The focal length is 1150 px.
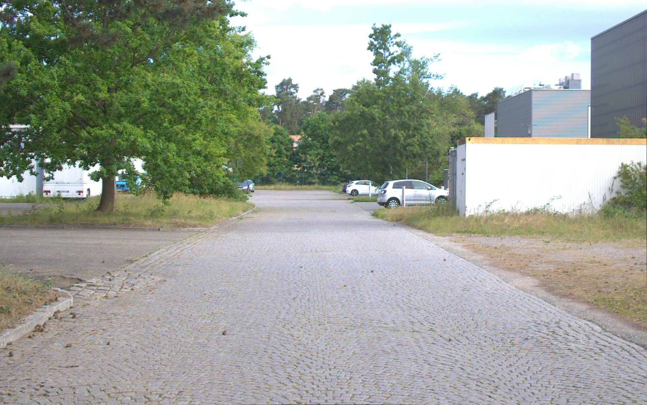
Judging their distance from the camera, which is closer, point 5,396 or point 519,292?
point 5,396

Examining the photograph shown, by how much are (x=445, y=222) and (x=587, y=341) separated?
23.1m

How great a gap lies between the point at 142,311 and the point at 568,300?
17.8ft

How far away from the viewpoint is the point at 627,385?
8.75m

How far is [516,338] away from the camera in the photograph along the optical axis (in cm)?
1111

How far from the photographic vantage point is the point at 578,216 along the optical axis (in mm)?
34122

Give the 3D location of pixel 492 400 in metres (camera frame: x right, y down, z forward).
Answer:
(1.18, 1.39, 7.99)

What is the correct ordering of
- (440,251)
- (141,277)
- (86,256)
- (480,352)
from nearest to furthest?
(480,352)
(141,277)
(86,256)
(440,251)

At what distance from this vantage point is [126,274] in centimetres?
1812

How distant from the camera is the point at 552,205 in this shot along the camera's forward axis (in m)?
35.9

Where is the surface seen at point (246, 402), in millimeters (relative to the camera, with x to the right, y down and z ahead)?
(-507, 1372, 7832)

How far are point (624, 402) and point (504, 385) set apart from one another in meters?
0.92

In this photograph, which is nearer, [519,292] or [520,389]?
[520,389]

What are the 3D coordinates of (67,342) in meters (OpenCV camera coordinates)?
(-2.40, 1.35, 10.90)

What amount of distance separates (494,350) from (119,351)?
11.0ft

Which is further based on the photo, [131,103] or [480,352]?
[131,103]

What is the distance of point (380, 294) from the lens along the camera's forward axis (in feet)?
49.9

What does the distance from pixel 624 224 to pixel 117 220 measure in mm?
15233

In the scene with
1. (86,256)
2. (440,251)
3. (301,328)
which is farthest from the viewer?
(440,251)

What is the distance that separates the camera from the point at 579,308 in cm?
1385

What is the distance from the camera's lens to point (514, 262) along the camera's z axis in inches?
827

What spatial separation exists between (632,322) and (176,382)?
593 cm

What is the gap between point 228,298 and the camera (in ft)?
48.4
